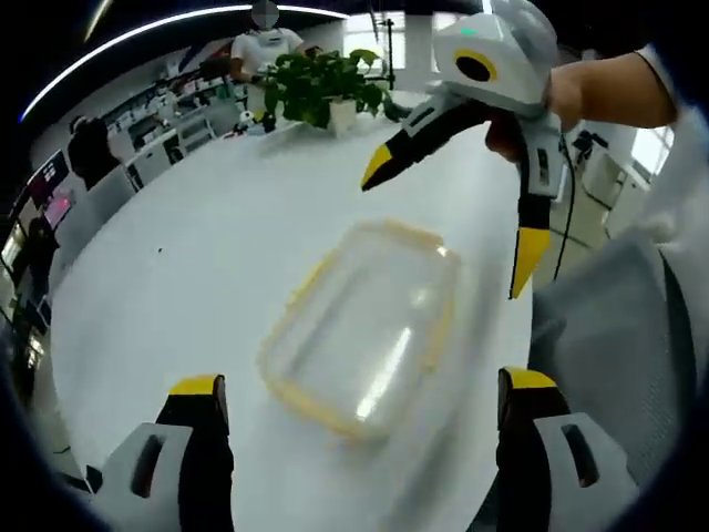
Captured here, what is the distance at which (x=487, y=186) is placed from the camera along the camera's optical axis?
0.41 metres

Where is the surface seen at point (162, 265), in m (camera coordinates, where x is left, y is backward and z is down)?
(0.344, -0.300, -0.003)

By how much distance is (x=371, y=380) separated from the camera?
197mm

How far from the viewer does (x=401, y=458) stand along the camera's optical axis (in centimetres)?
14.7

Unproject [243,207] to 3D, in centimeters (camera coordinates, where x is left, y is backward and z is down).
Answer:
(21.6, -38.5, -10.9)

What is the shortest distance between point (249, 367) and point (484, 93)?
305mm

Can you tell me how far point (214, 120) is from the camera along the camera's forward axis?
5.210 ft

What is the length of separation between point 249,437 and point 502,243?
1.307 feet

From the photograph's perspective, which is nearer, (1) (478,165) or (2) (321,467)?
(2) (321,467)

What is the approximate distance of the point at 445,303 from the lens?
0.25 meters

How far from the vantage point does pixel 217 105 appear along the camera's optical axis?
1.56 meters

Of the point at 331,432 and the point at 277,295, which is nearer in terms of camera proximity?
the point at 331,432

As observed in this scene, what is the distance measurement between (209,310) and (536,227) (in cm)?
33.5

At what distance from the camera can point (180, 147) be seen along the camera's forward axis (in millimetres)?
1785

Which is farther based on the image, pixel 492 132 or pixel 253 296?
pixel 253 296

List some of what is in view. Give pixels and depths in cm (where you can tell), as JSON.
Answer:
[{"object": "white table", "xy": [198, 278], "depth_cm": 28.0}, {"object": "potted green plant", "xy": [321, 84], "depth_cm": 46.0}, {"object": "clear plastic container", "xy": [366, 324]}, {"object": "person", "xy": [264, 38]}]

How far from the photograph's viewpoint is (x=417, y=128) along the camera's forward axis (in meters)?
0.17

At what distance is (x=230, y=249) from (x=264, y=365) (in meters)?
0.19
